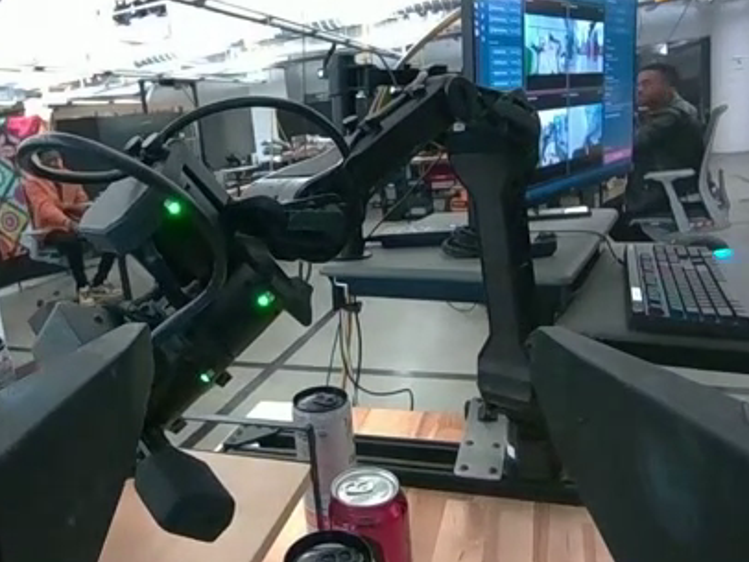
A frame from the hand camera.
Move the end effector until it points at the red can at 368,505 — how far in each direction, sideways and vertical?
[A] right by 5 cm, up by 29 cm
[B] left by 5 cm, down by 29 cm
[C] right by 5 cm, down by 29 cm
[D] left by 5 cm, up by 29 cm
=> C
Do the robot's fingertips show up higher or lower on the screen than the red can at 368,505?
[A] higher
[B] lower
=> A
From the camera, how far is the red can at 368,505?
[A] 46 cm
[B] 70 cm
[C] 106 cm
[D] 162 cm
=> A
